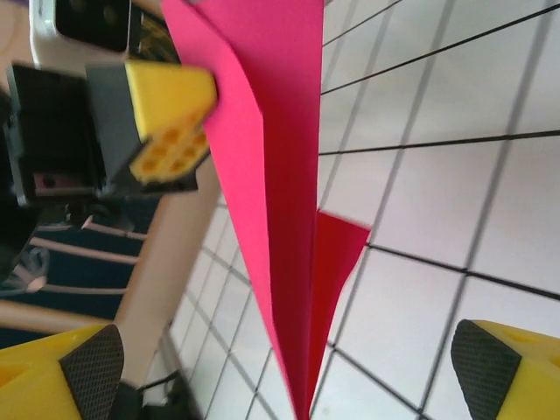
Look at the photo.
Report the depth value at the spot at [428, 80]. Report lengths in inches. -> 13.0 inches.
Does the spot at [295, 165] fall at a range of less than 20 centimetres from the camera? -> Yes.
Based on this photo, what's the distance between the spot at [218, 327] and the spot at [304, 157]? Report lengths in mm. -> 471 millimetres.
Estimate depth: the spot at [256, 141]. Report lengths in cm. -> 13.8 centimetres.
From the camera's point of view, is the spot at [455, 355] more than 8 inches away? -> No.
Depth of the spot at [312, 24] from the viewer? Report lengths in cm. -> 13.7 centimetres.
